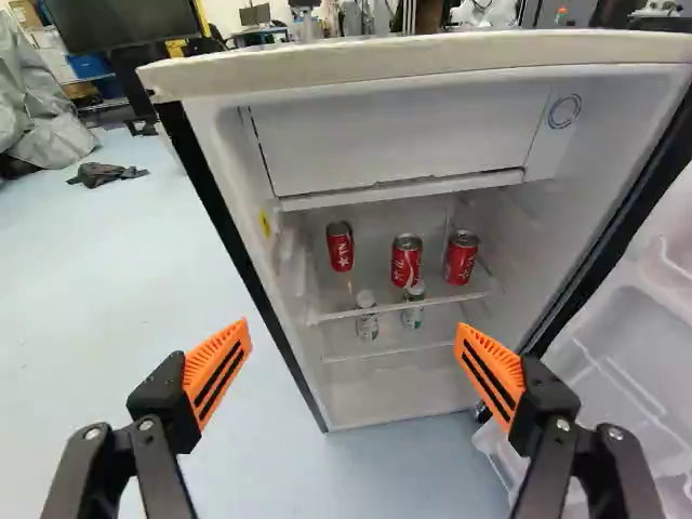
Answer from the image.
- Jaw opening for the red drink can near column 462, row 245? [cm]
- Roughly 5.6 centimetres.
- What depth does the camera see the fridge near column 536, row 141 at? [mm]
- That's 324 millimetres.
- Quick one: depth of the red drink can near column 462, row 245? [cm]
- I'd estimate 47.8 centimetres.
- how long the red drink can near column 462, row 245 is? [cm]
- I'd put the red drink can near column 462, row 245 at 11.1 centimetres.
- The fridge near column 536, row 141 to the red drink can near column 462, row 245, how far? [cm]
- About 19.8 centimetres, straight-line.
